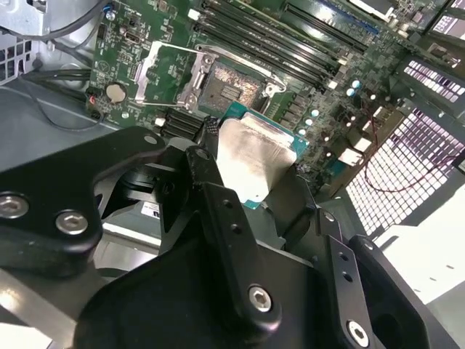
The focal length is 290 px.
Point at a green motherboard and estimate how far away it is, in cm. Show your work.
Position in the image: (309, 63)
Edges: (94, 95), (389, 95)
Size in the image = 389 − 94 = 295 px
True size ≈ 31.6 cm
Depth = focal length × true size / size in the image = 290 × 31.6 / 295 = 31.1 cm
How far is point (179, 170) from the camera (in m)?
0.107
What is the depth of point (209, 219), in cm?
7.9
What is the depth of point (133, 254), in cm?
39.6
